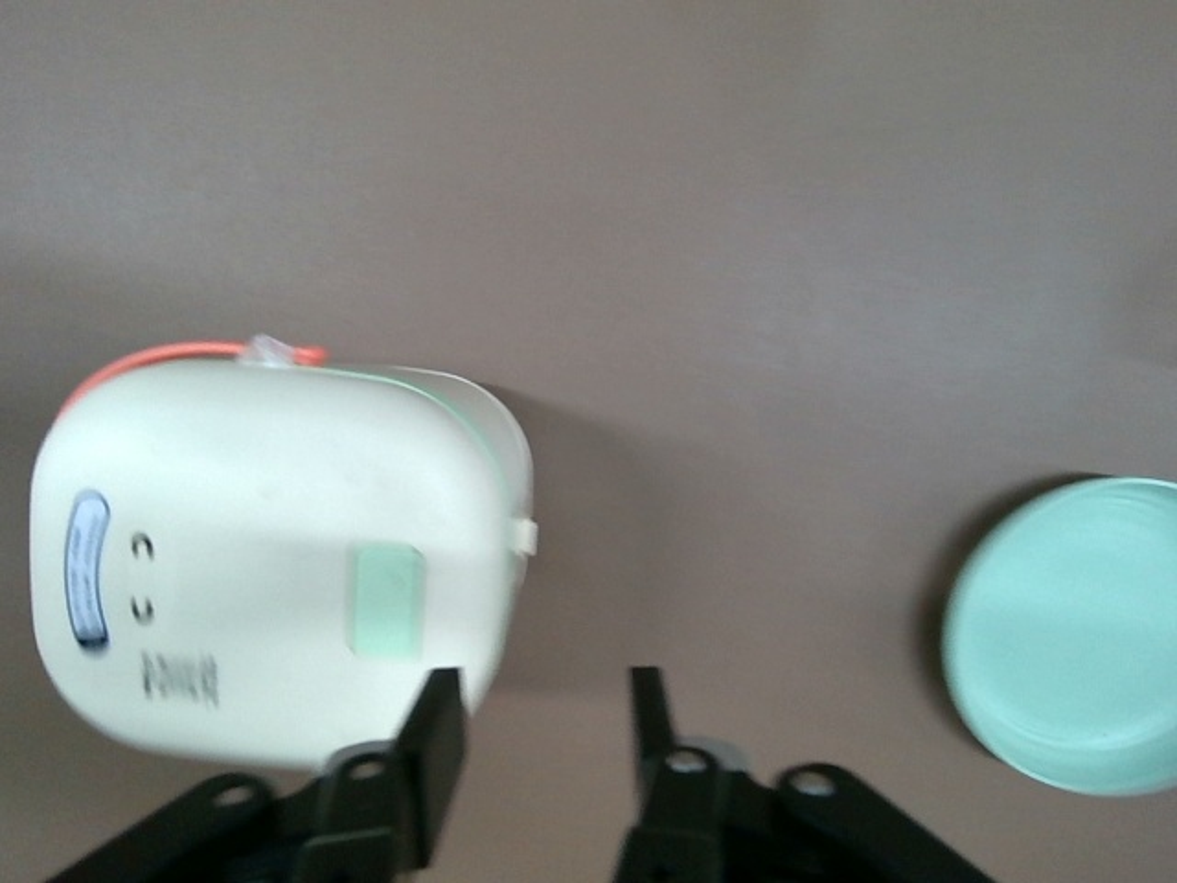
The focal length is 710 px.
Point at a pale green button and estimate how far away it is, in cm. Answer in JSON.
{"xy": [390, 569], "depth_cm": 26.2}
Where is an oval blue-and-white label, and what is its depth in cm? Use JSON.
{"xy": [92, 514], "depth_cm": 25.8}
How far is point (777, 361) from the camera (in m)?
0.427
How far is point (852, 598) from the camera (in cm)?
44.4
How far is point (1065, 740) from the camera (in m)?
0.442
